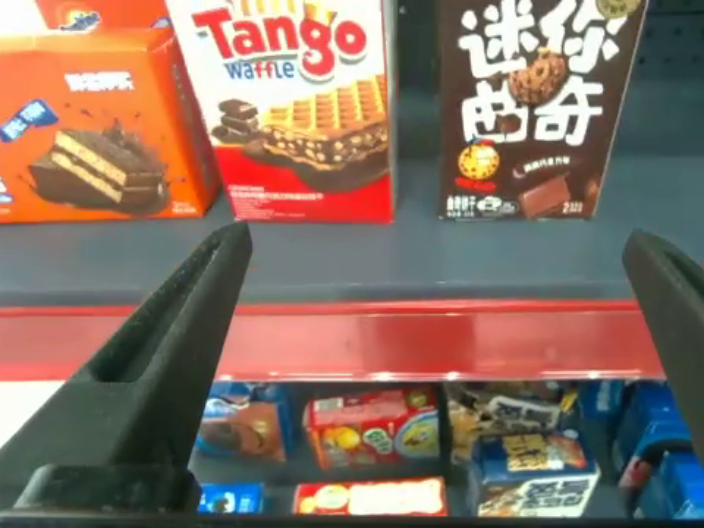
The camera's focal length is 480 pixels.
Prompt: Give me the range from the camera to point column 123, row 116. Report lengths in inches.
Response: 9.8 inches.

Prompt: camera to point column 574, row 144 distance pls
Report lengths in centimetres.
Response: 23.2 centimetres.

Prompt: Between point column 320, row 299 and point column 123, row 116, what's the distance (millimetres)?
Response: 133 millimetres.

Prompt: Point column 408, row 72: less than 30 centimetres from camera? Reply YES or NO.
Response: NO.

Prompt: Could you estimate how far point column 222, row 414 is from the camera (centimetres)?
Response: 54.4 centimetres.

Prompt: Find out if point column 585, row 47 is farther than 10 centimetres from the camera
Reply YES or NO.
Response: YES.

